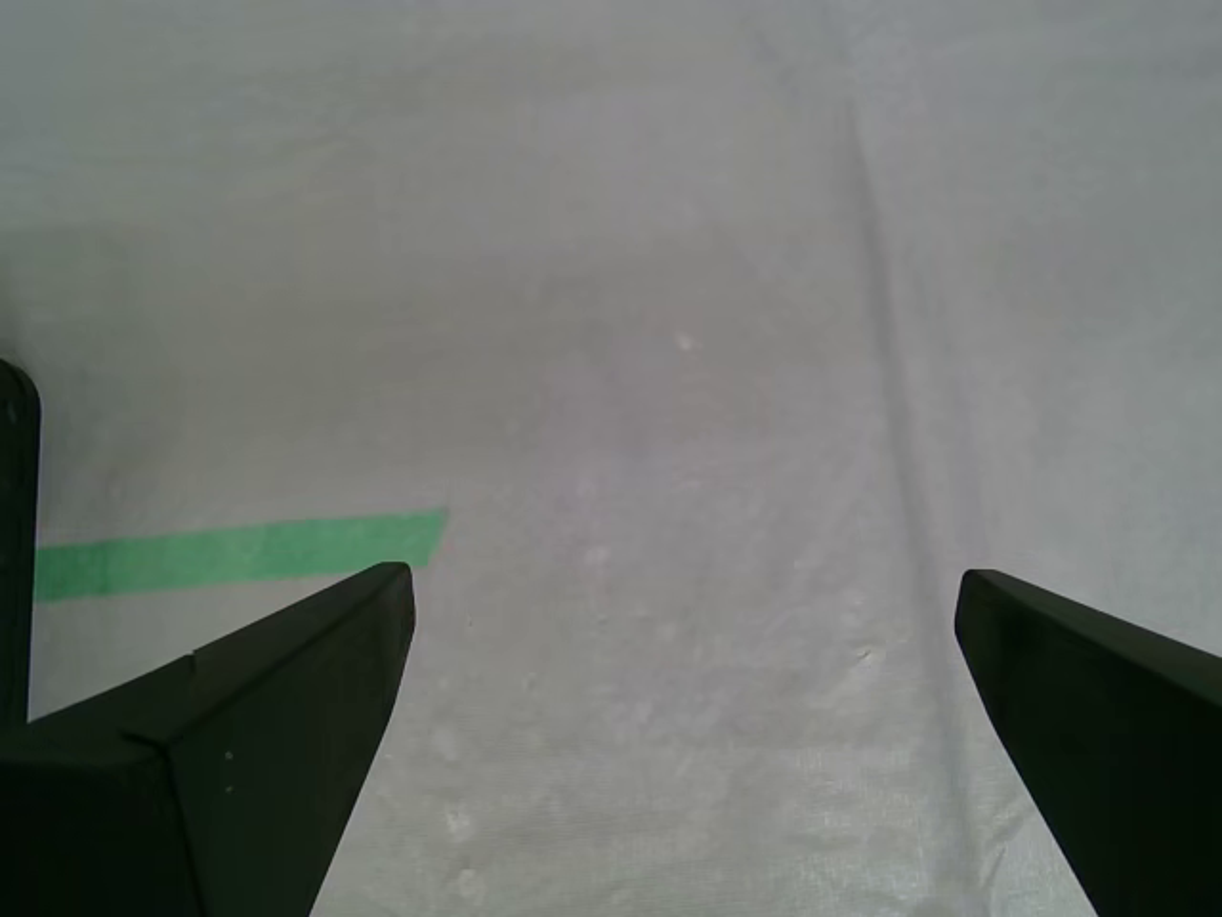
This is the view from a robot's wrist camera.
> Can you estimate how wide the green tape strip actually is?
0.7 inches
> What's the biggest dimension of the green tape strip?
5.6 inches
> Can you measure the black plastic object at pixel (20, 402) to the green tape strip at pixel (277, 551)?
4.1 inches
